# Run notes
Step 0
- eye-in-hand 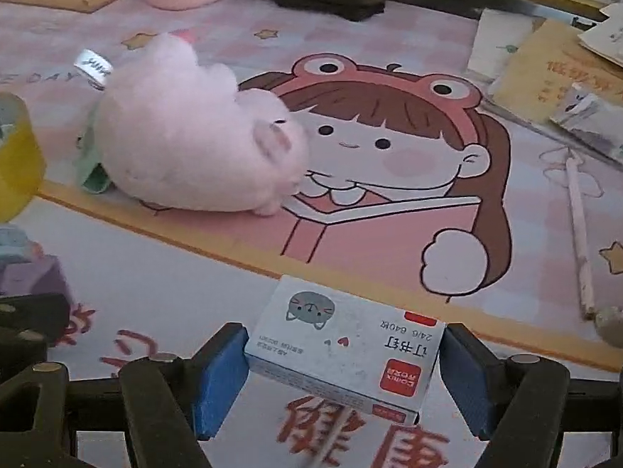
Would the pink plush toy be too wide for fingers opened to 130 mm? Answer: No.
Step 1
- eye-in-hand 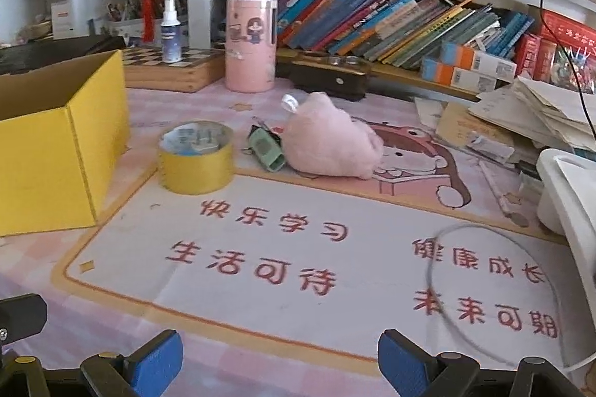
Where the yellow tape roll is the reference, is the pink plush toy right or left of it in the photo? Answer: Right.
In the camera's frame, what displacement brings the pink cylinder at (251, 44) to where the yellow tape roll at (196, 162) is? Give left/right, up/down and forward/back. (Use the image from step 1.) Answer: Left: 35 mm, down: 242 mm, back: 203 mm.
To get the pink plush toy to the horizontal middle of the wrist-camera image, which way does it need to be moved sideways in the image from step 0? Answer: Right.
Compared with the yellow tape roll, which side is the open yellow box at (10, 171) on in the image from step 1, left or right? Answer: Left.
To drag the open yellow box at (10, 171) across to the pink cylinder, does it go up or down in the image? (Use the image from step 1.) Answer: Up.
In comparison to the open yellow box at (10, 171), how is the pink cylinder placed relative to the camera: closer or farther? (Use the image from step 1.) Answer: Farther.
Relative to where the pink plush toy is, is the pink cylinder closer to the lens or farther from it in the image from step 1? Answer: Farther.
